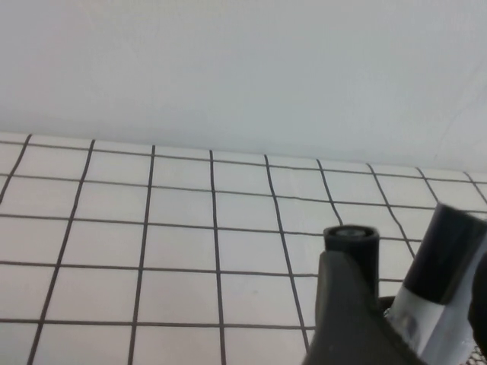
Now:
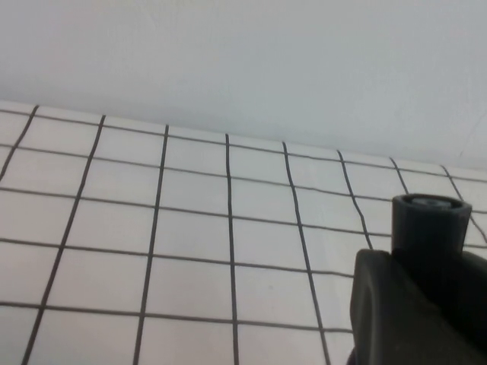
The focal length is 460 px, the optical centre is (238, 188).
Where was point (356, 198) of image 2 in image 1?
[335, 203]
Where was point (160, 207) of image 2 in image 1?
[149, 224]
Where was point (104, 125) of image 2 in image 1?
[94, 149]
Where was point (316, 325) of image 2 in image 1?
[298, 325]
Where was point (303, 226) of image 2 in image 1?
[285, 233]
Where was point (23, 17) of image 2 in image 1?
[12, 55]
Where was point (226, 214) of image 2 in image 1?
[211, 226]
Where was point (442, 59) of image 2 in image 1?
[406, 69]
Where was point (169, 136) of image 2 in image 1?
[156, 156]
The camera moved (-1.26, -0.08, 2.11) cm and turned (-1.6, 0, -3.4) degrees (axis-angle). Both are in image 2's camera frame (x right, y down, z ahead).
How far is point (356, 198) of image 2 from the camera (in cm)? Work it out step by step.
In image 1: (335, 203)
Lens distortion: small
Without the rotation = (335, 203) rotated by (1.6, 0, 3.4) degrees = (334, 196)
Parallax in x = 334 - 356 = -22 px
Pixels from centre = 334 - 238 = 96 px
Depth = (focal length · move right - pixels from centre · move ahead) / parallax = (460 · (-1.26) - 96 · 2.11) / (-22) = (-579.6 - 202.56) / (-22) = -782.16 / (-22) = 35.6 cm
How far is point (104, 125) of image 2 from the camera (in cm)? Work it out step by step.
In image 1: (94, 149)
Lens distortion: small
Without the rotation = (94, 149) rotated by (1.6, 0, 3.4) degrees = (97, 128)
Parallax in x = 97 - 104 = -7 px, too small to triangulate
Depth ≈ 37.0 cm
